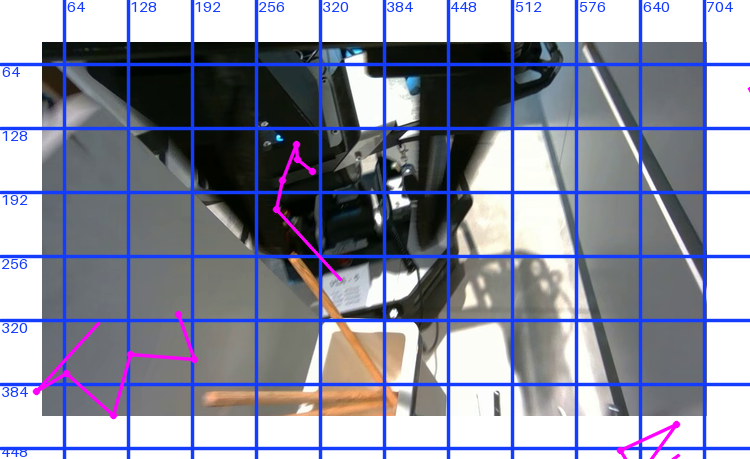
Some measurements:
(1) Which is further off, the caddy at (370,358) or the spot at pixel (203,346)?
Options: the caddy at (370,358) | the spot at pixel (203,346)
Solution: the caddy at (370,358)
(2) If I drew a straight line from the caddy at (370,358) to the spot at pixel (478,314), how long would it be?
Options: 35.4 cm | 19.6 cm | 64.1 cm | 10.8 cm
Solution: 64.1 cm
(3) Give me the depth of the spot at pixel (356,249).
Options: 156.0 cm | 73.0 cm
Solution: 73.0 cm
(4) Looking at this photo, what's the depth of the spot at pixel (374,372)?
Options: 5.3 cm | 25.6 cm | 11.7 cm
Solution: 25.6 cm
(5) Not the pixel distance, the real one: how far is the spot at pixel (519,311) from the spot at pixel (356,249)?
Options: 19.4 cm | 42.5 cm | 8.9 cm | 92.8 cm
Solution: 42.5 cm
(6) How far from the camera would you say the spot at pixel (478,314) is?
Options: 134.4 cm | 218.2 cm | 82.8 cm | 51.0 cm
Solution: 82.8 cm
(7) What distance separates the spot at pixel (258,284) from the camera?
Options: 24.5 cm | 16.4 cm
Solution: 24.5 cm
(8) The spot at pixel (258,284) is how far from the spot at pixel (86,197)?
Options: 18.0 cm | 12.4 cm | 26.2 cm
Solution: 12.4 cm
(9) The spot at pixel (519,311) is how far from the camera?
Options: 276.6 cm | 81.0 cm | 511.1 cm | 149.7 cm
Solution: 81.0 cm
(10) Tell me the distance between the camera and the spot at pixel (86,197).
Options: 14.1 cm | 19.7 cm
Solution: 14.1 cm
